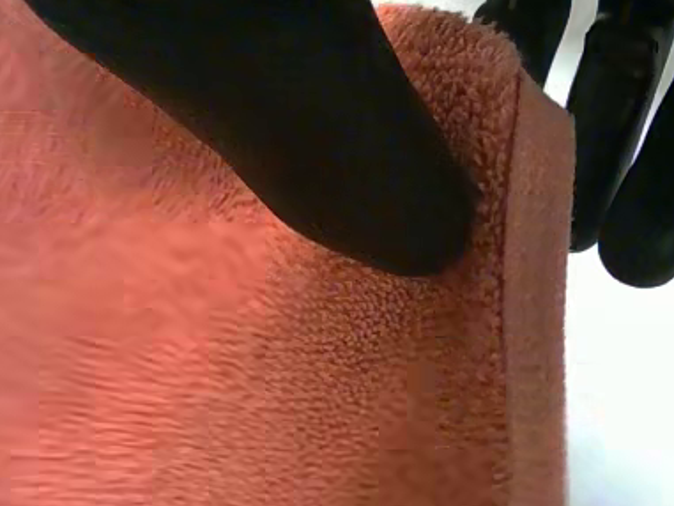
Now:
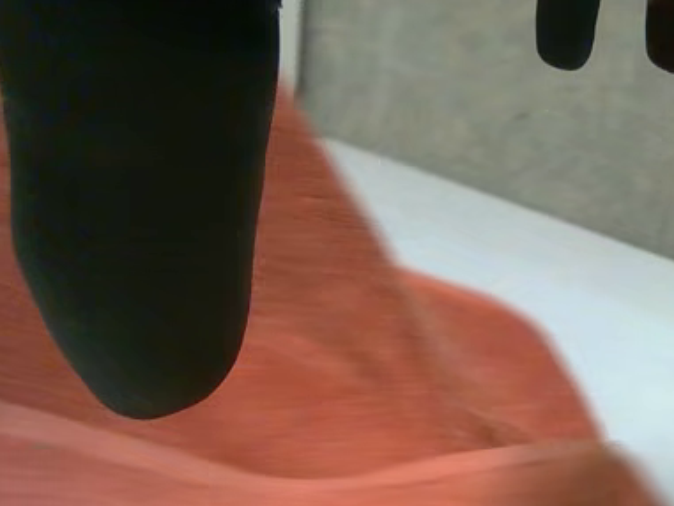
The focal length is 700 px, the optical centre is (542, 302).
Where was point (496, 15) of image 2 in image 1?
out of view
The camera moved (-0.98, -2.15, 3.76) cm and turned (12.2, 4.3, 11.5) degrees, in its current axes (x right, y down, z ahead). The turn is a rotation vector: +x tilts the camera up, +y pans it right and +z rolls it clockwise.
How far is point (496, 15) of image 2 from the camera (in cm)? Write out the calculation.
In image 1: out of view, so can't triangulate
Depth ≈ 77.8 cm
